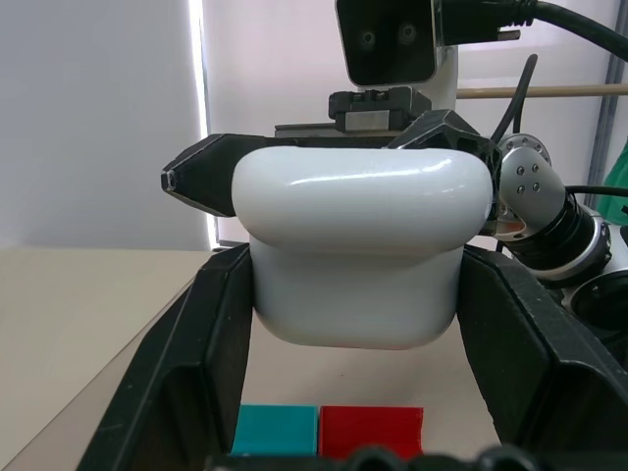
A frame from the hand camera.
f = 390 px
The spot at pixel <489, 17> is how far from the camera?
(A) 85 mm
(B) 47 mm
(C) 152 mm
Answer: (C)
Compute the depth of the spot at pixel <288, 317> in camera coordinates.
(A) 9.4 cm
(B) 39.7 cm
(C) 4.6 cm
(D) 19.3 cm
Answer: (A)
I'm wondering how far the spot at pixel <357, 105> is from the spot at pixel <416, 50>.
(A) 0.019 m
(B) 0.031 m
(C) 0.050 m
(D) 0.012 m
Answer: (B)
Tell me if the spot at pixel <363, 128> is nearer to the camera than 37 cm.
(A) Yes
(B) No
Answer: (A)
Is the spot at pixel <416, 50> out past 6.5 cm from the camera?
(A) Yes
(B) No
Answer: (A)
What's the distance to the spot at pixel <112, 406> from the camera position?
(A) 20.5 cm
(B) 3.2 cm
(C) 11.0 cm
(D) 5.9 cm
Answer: (D)
